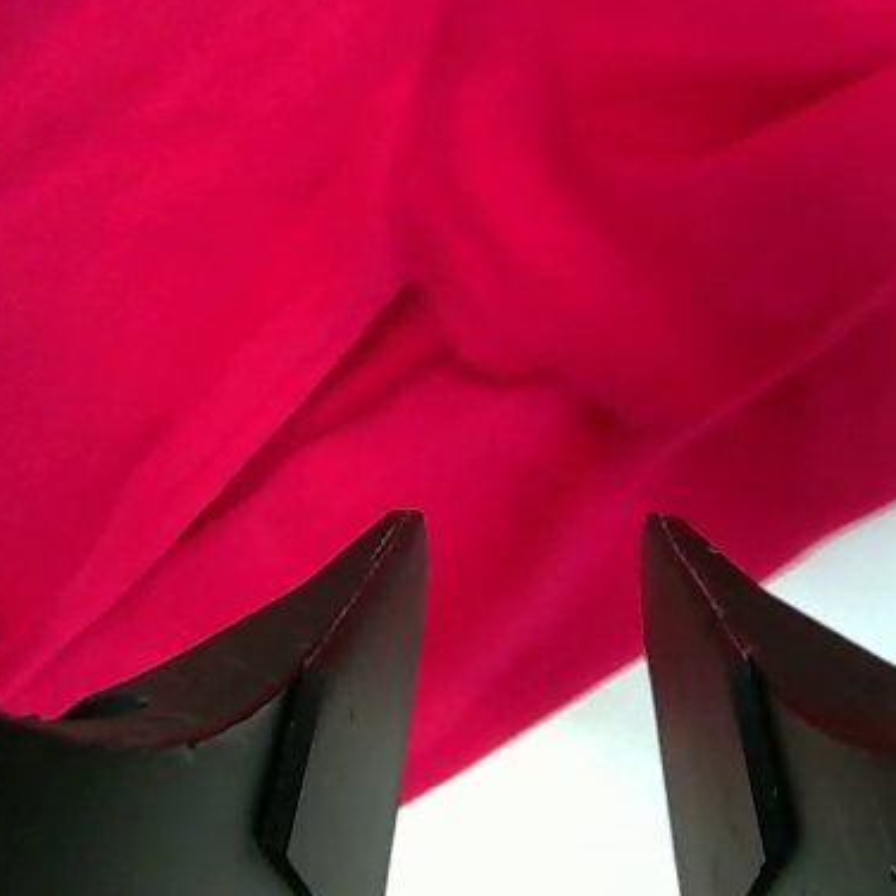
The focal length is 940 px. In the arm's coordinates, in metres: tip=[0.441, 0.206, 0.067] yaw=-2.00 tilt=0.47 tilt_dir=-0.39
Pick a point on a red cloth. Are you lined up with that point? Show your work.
Red cloth: at (260, 191)
Spot straight below the gripper: (539, 401)
Error right in the image ≈ -0.054 m
Error up in the image ≈ 0.044 m
Image right, in the arm's axes = (cos(yaw), sin(yaw)) = (cos(-2.00), sin(-2.00)) = (-0.416, -0.909)
Image up, in the arm's axes = (-sin(yaw), cos(yaw)) = (0.909, -0.416)
Move = error right × image right + error up × image up = -0.054 × (-0.416, -0.909) + 0.044 × (0.909, -0.416) = (0.062, 0.031) m
New position = tip + move = (0.441, 0.206) + (0.062, 0.031) = (0.503, 0.237) m
Length of the move = √(0.062² + 0.031²) = 0.069 m
Lined up (within 0.02 m)? 0.069 ≥ 0.02, so no
